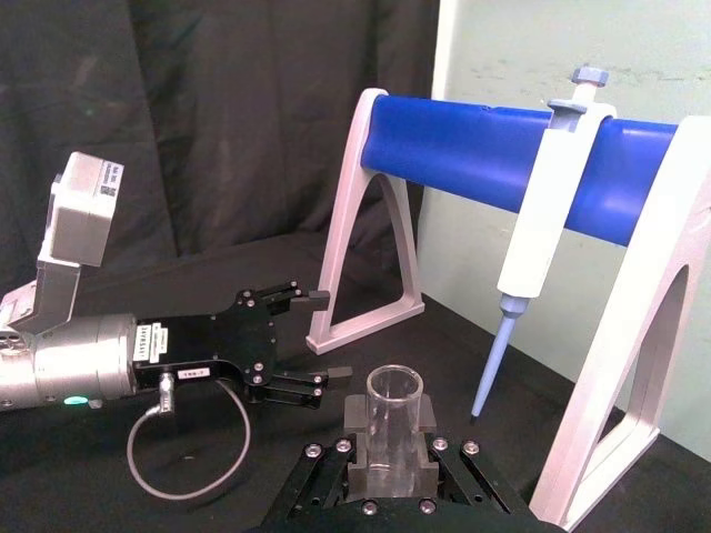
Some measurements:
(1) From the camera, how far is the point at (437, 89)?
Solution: 34.0 inches
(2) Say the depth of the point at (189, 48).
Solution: 23.9 inches
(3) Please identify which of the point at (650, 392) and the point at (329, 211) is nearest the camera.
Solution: the point at (650, 392)
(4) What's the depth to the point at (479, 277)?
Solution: 36.0 inches
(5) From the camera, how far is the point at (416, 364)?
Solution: 19.3 inches
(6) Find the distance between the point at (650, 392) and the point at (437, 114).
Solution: 11.2 inches
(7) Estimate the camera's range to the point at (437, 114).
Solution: 14.1 inches
